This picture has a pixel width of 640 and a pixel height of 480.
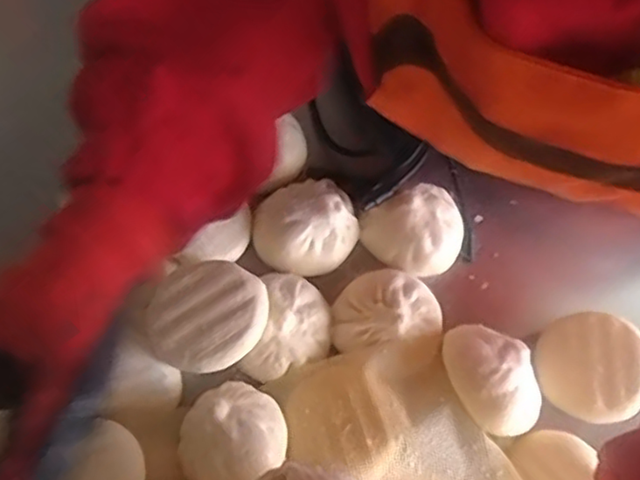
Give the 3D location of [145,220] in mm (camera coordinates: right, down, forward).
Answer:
(-71, -8, 257)

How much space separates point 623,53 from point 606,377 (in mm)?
311

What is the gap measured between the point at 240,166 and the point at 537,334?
31.3cm

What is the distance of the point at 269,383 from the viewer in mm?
458

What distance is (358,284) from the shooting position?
48.5 centimetres

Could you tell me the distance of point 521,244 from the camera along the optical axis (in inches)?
20.99

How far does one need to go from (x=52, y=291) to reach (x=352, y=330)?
271mm

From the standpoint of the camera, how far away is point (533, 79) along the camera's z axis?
23.9 cm

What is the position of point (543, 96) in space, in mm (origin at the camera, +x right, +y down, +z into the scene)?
(83, -54, 245)

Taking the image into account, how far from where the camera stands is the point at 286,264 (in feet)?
1.56

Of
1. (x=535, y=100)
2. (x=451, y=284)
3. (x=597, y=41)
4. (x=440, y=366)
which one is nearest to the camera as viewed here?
(x=597, y=41)

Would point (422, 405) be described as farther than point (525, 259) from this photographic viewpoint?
No

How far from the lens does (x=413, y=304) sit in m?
0.47

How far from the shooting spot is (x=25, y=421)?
0.700 feet

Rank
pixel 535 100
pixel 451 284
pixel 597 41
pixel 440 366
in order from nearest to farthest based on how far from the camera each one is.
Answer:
pixel 597 41, pixel 535 100, pixel 440 366, pixel 451 284

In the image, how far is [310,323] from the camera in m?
0.46

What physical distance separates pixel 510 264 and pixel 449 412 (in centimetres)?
14.3

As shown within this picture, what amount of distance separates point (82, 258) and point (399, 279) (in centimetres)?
28.3

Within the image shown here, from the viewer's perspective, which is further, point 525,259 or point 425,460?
point 525,259

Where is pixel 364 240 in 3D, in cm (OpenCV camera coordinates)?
(3.4, 0.1, 49.5)

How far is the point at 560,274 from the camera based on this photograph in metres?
0.53

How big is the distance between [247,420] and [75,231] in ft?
0.70
